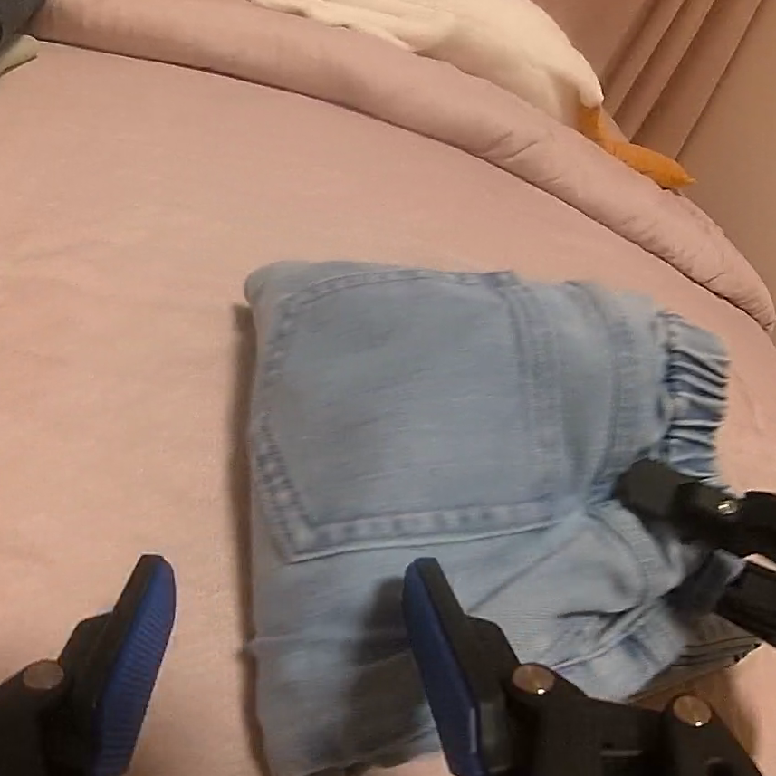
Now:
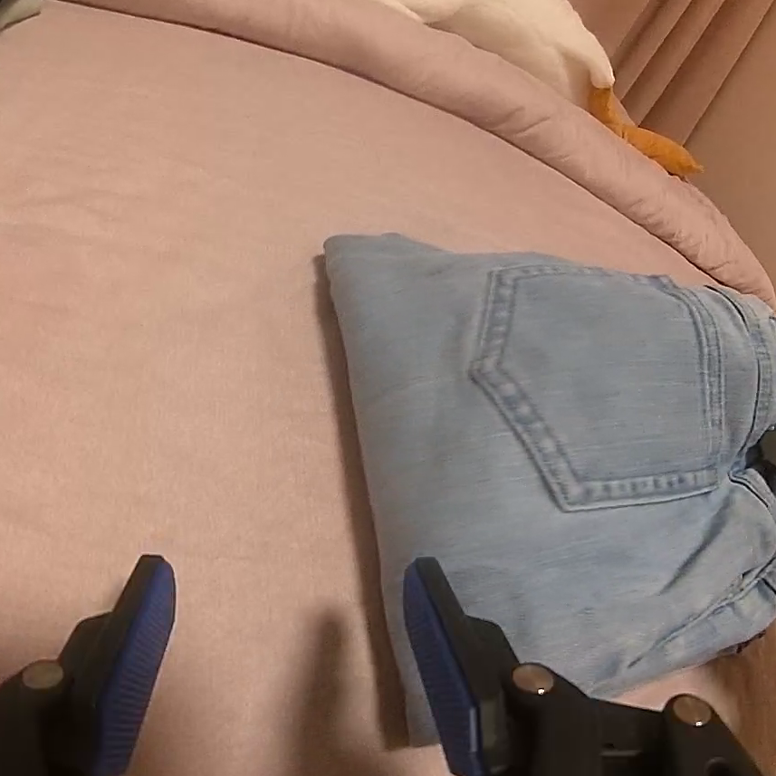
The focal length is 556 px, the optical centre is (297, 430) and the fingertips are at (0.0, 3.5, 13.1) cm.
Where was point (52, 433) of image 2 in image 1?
[56, 475]
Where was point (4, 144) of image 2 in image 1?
[3, 193]
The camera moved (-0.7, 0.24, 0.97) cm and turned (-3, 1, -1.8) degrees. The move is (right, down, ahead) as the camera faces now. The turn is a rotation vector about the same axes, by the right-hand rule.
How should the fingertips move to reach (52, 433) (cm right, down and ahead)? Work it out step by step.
Match in image 1: (56, 475)
Lens distortion: too large to triangulate
Estimated depth: about 15.3 cm
Right of the camera: about -7.2 cm
Down from the camera: about 0.1 cm
Offset = (right, down, depth) - fingertips = (-7.2, 0.1, 15.3) - (0.0, 3.5, 13.1) = (-7.2, -3.4, 2.2) cm
Between the fingers? no
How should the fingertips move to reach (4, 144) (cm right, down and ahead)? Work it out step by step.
Match in image 1: (3, 193)
Lens distortion: too large to triangulate
Estimated depth: about 23.0 cm
Right of the camera: about -15.2 cm
Down from the camera: about -14.8 cm
Offset = (right, down, depth) - fingertips = (-15.2, -14.8, 23.0) - (0.0, 3.5, 13.1) = (-15.2, -18.3, 9.9) cm
Between the fingers? no
